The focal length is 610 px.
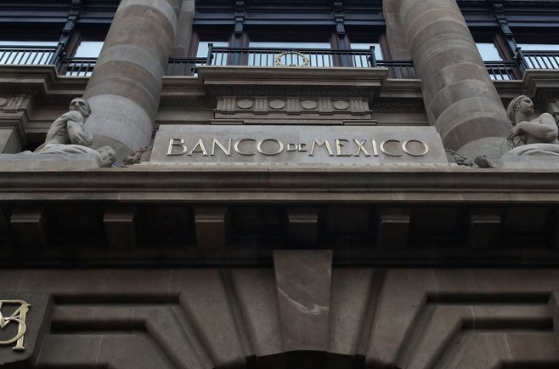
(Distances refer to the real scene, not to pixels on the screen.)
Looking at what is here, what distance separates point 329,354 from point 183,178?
3.23 m

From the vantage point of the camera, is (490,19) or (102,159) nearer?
(102,159)

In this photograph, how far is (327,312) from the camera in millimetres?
8466

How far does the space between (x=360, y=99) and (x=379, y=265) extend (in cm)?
703

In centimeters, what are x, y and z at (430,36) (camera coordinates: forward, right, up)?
(1568, 392, 385)

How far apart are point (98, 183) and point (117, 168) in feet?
1.15

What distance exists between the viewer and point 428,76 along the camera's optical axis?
48.9ft

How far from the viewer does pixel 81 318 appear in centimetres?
863

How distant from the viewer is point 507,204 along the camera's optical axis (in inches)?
344

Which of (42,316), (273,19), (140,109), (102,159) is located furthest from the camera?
(273,19)

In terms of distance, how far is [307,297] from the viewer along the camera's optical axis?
860 centimetres

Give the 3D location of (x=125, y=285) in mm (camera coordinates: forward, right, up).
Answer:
(8971, -2247, -1469)

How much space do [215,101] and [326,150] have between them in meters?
5.98

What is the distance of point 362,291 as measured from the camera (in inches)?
350

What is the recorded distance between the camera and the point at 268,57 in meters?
17.4

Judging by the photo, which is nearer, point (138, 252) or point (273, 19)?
point (138, 252)

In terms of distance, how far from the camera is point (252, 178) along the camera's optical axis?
8.93 m

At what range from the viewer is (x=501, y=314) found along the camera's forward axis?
28.2ft

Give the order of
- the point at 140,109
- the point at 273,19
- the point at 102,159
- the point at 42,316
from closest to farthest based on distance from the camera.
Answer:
the point at 42,316 → the point at 102,159 → the point at 140,109 → the point at 273,19

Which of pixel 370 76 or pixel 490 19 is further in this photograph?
pixel 490 19

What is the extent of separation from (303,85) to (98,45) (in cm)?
705

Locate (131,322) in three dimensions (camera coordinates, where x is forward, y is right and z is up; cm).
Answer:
(862, -208, -194)

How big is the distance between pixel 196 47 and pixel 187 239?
10.5m
